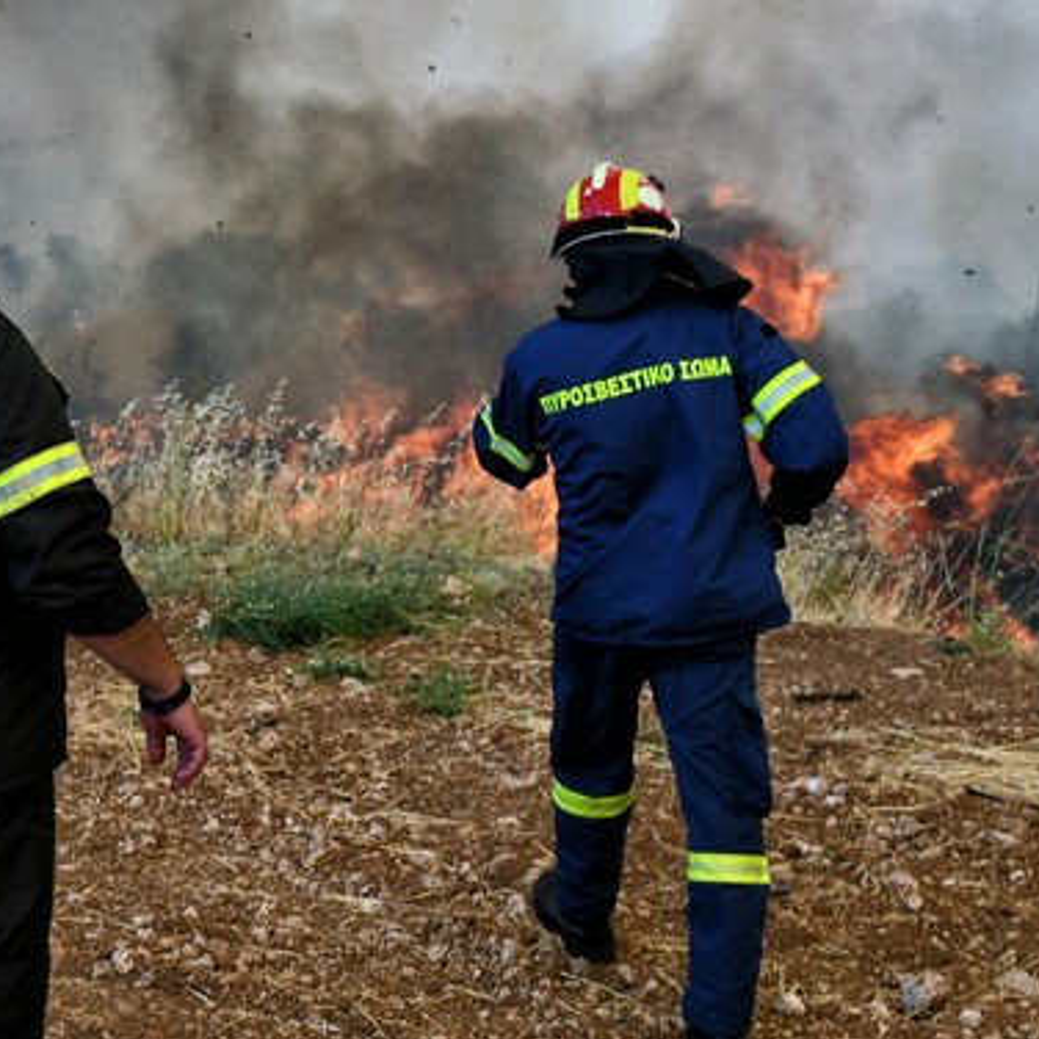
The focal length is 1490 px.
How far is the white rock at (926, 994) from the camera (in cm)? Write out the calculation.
Edge pixels: (897, 991), (950, 991)
True size ≈ 11.8 cm
Apparent size = 950 - 897 = 53 px
Depth = focal length × true size / apparent size = 1490 × 11.8 / 53 = 331.7 cm
